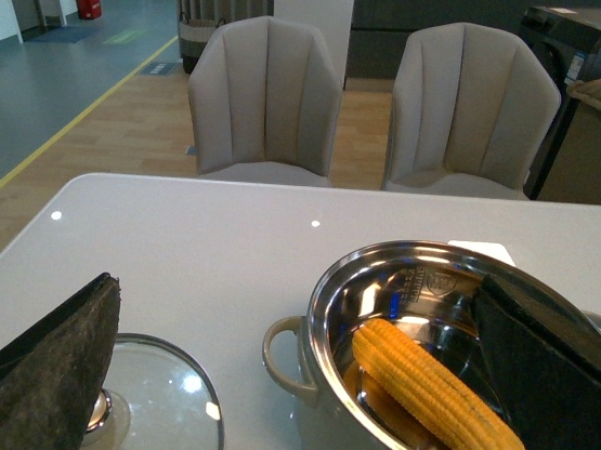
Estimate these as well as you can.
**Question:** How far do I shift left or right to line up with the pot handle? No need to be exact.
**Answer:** 3 cm right.

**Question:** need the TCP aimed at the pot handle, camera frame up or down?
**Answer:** Down.

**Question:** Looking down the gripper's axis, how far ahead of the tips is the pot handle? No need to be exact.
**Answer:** ~13 cm.

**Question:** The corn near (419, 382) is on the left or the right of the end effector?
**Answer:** Right.

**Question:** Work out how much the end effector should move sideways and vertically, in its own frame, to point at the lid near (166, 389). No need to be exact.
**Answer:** 10 cm left, then 34 cm down.

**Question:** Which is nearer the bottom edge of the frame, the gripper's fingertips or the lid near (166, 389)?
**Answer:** The lid near (166, 389).

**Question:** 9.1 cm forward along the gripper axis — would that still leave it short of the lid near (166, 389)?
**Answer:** Yes.

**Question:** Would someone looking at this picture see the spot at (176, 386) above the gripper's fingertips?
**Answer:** No.

